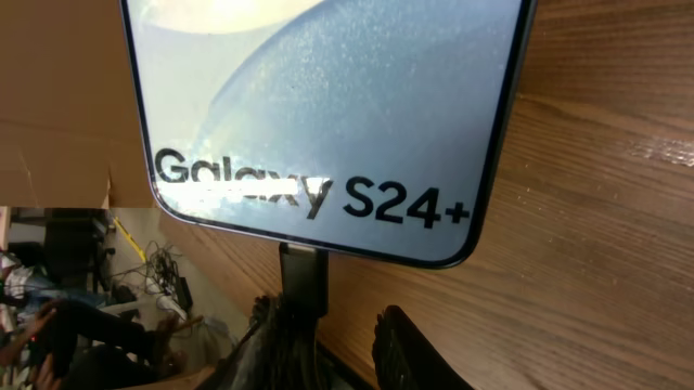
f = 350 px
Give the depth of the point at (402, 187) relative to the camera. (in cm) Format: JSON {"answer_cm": 6.9}
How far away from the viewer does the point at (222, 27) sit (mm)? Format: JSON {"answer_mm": 66}
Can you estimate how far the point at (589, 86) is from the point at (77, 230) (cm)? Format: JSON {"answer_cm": 437.0}
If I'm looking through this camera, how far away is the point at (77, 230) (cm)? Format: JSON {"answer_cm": 352.8}
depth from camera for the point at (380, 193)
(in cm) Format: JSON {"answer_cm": 7.0}
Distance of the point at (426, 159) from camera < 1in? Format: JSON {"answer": false}
